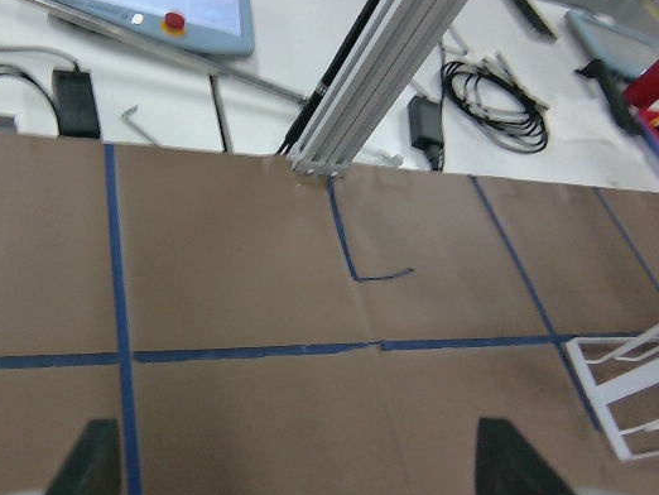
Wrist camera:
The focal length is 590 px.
I need the approach-axis distance from the fingertips to the aluminium post at 393,38. Use cm.
38.4
In the image seen by the wrist camera, must the arm shift upward or downward to aim at the aluminium post at 393,38?
up
Is the aluminium post at 393,38 located at the right of the gripper, in this picture?
yes
